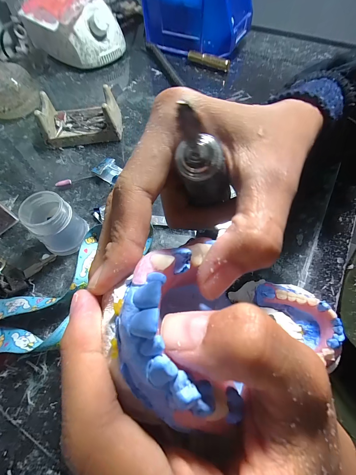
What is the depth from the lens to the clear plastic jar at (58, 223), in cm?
20.9
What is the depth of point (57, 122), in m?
0.27
